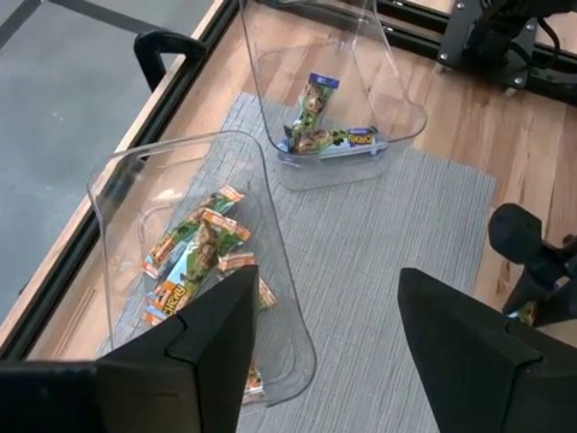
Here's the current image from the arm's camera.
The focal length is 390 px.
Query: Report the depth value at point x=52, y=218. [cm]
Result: approx. 148.8 centimeters
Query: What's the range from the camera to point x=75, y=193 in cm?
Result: approx. 152.9 centimeters
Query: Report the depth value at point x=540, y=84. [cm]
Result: approx. 57.7 centimeters
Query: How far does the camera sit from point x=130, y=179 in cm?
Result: approx. 49.5 centimeters
